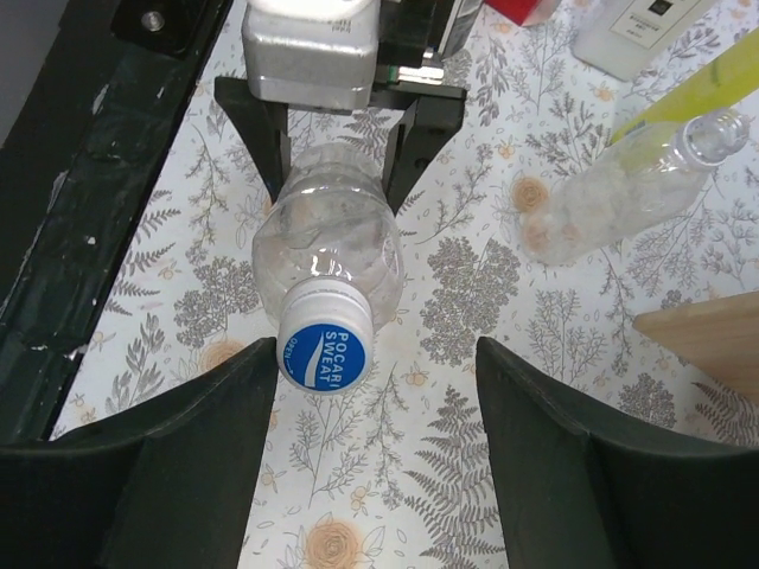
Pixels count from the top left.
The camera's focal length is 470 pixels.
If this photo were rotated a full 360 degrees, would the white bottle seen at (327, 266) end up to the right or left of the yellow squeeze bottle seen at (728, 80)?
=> left
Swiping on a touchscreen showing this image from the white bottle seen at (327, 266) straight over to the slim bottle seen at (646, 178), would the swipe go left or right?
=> right
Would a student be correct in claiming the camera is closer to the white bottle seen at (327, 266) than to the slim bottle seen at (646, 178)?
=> yes
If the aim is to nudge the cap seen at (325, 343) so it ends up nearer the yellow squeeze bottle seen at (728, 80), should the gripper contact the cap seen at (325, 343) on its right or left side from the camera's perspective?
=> left
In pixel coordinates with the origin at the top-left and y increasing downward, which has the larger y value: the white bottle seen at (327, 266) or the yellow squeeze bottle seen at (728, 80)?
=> the white bottle
